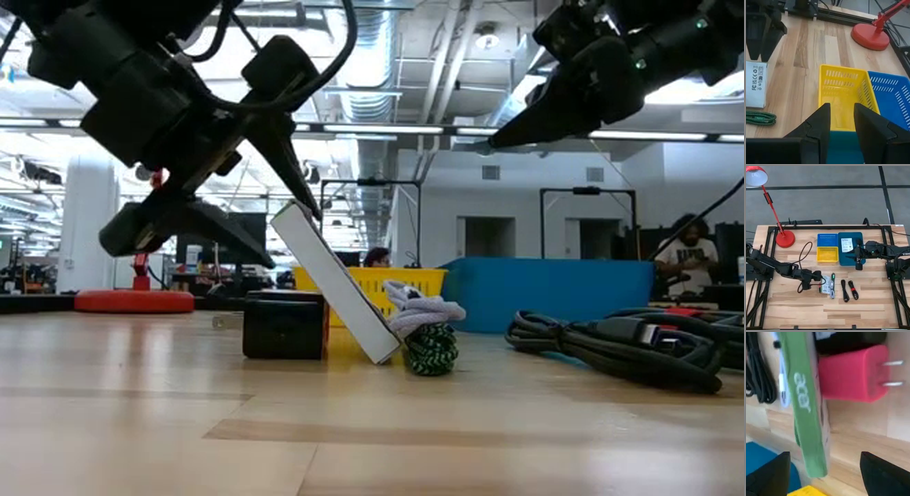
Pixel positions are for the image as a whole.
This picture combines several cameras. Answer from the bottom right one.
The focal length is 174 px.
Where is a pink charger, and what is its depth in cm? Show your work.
Position in the image: (853, 373)
Endpoints: (856, 351), (867, 402)
Size in the image = √((867 - 856)² + (402 - 351)²) = 52 px
True size ≈ 3.2 cm
Distance from the camera = focal length · true size / size in the image = 174 · 3.2 / 52 = 10.7 cm
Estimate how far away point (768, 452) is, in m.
0.335
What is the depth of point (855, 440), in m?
0.175
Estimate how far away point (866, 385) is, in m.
0.107
